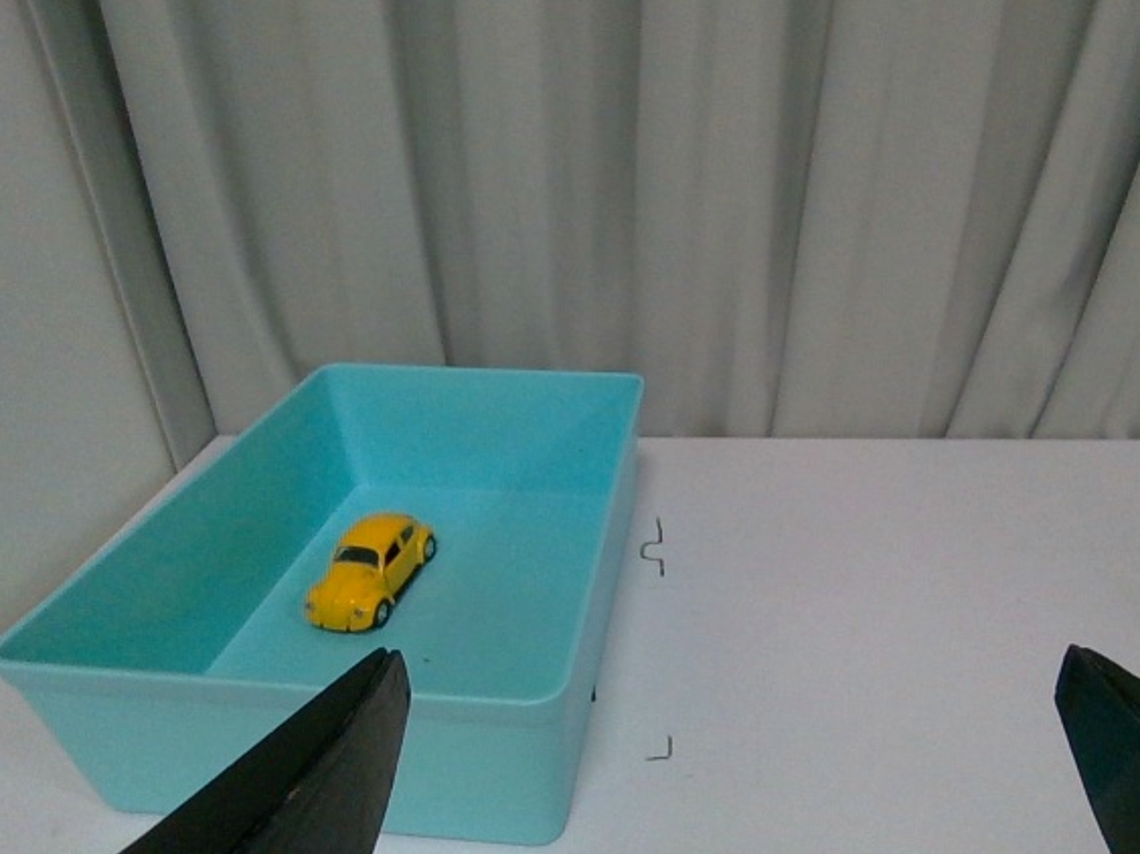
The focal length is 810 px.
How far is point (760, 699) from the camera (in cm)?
44.2
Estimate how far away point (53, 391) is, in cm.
52.2
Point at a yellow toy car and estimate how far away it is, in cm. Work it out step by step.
Position in the image: (385, 549)
Endpoints: (329, 628), (409, 516)
Apparent size = √((409 − 329)² + (628 − 516)²) = 138 px
True size ≈ 8.4 cm
Depth = focal length × true size / apparent size = 810 × 8.4 / 138 = 49.3 cm
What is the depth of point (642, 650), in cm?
47.3
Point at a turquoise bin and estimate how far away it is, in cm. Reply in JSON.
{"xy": [173, 650], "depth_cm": 41.2}
